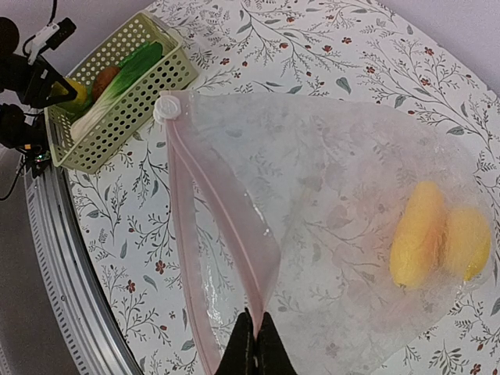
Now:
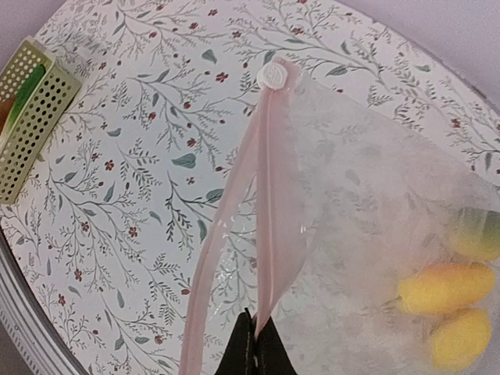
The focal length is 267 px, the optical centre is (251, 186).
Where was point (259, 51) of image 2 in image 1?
[391, 93]
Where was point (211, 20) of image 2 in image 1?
[345, 48]
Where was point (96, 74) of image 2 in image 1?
[217, 68]
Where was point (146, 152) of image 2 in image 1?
[269, 163]
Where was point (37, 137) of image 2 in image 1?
[139, 115]
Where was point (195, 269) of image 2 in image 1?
[299, 290]
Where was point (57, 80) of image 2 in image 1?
[178, 62]
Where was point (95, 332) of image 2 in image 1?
[163, 328]
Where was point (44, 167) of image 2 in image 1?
[141, 147]
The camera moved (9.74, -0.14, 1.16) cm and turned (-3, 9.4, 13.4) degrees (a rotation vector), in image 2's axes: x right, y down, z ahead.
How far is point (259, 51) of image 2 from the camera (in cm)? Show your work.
Match in image 1: (391, 93)
Lens distortion: too large to triangulate
Estimated depth ≈ 34.1 cm
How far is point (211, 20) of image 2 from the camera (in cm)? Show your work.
Match in image 1: (345, 48)
Lens distortion: too large to triangulate
Estimated depth ≈ 36.8 cm
